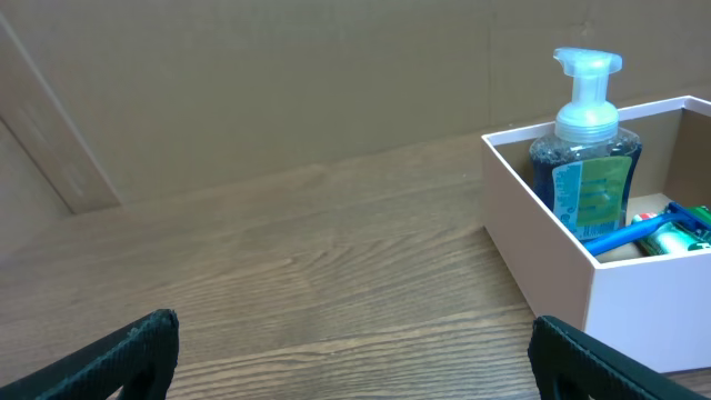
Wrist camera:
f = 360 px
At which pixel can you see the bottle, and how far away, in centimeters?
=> <587, 156>, 27.5 cm
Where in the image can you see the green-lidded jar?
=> I'd need a view that shows the green-lidded jar, and this one doesn't.
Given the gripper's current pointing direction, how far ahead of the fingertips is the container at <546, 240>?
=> 12.6 cm more.
